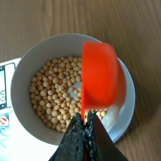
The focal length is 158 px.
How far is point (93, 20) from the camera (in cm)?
28.6
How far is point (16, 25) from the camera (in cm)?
29.1
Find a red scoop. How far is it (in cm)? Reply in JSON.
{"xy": [102, 76], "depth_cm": 12.2}
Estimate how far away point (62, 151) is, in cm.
6.3
